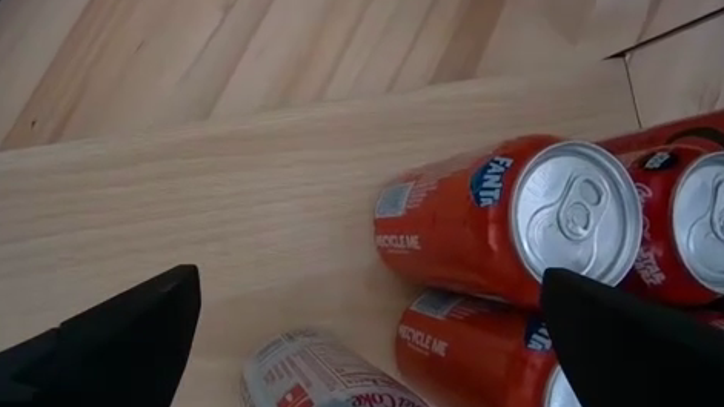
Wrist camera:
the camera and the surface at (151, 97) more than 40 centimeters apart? No.
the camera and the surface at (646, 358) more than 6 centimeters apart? Yes.
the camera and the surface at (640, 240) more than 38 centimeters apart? No.
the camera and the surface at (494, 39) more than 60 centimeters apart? No.
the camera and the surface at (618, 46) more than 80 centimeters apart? No.
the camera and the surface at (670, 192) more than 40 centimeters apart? No.
